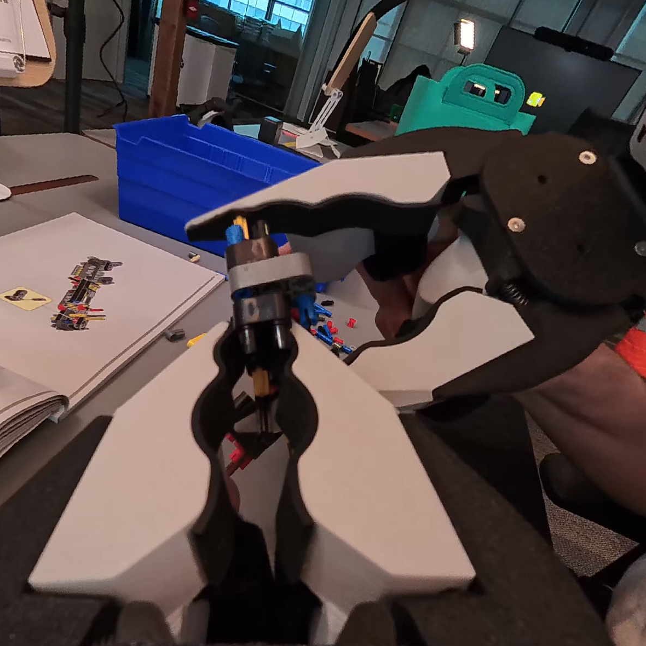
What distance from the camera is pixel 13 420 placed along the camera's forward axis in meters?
0.208

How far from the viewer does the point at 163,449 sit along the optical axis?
8.1cm

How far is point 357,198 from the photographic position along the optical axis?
0.176 m

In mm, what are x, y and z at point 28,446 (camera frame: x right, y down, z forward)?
(-170, 70, 225)

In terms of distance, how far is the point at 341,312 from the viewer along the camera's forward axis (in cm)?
52.3

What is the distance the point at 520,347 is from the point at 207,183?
423mm

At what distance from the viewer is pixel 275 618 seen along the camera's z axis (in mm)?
197

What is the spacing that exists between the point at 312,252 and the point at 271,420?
0.308 ft

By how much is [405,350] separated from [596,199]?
9.1cm

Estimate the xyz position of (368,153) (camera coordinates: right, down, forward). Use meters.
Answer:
(0.015, -0.064, 0.182)

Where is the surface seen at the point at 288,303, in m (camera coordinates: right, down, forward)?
(-0.011, -0.005, 0.124)

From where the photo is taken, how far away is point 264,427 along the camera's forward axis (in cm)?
13.1

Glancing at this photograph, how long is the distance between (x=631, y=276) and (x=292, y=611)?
0.198 metres

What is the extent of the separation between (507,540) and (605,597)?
38.3cm

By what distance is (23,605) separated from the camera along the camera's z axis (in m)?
0.051

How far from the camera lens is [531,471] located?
356 mm

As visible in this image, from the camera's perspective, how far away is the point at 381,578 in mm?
62
